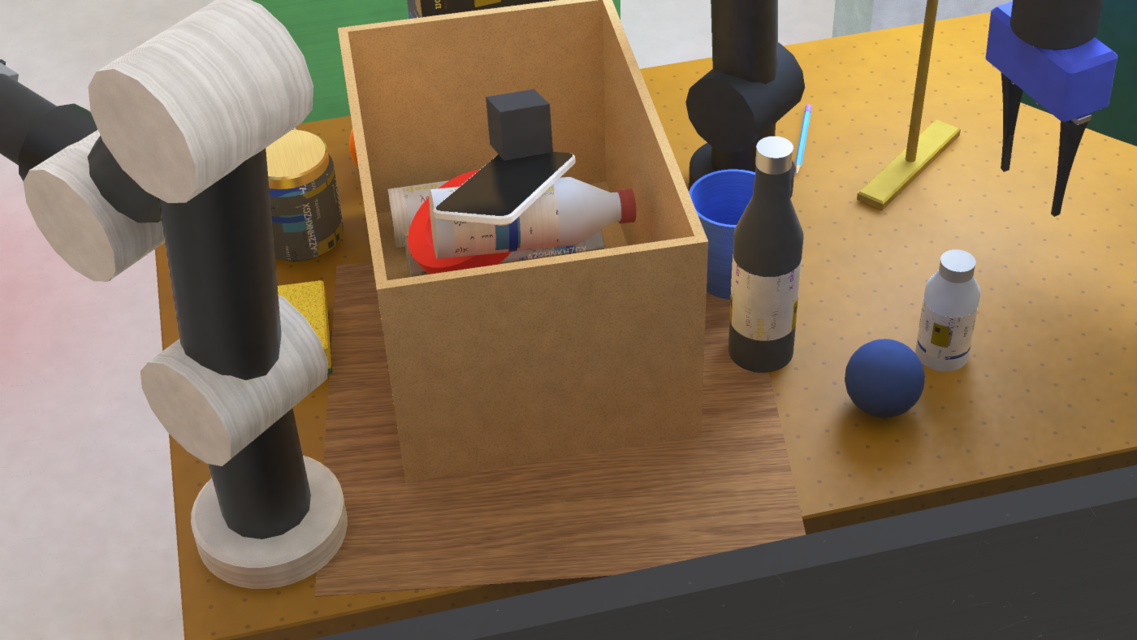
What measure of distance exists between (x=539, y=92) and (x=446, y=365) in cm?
39.7

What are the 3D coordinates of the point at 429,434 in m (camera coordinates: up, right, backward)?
(-0.096, -0.116, -1.335)

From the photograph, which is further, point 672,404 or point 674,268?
point 672,404

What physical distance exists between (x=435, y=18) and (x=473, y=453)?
16.74 inches

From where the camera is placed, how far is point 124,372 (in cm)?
248.6

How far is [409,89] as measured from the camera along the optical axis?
1.547 meters

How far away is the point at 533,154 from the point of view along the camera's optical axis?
56.31 inches

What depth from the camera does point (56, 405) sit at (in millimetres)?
2436

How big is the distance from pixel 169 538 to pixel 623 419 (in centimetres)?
108.1

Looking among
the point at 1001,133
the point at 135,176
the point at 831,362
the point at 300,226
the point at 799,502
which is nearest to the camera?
the point at 135,176

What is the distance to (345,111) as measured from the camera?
116.19 inches

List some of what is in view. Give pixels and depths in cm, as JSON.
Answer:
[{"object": "phone", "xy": [503, 189], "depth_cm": 136.4}, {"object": "ball", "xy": [884, 378], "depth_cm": 136.2}]

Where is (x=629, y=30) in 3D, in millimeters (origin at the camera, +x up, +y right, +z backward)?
(573, 121, -3166)

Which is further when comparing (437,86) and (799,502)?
(437,86)

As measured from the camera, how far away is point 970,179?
1656mm

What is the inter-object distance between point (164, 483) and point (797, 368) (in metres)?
1.181

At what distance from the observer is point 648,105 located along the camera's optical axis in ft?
4.557

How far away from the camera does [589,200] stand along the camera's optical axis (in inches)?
54.74
